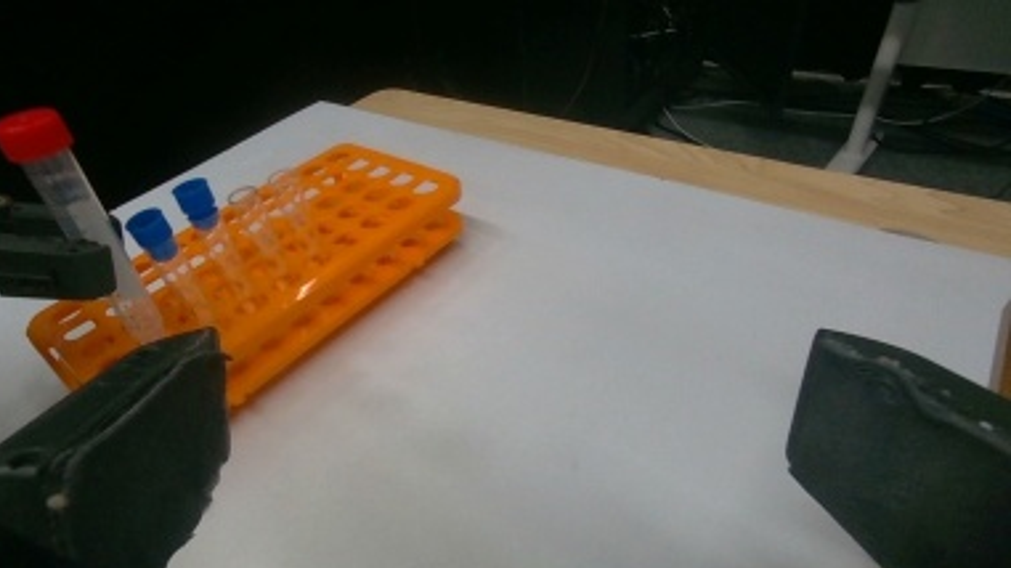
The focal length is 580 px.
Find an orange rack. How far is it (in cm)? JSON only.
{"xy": [380, 200], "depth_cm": 36.5}
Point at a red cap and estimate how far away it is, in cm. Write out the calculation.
Location: (33, 136)
Edges: (24, 113), (39, 158)
Apparent span = sqrt((39 - 24)^2 + (158 - 113)^2) = 47 px
Physical span: about 1.6 cm
Distance = focal length * physical span / apparent span = 580 * 1.6 / 47 = 19.7 cm
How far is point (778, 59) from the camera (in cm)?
146.8
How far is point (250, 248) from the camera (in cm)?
34.1
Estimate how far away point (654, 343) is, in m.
0.304
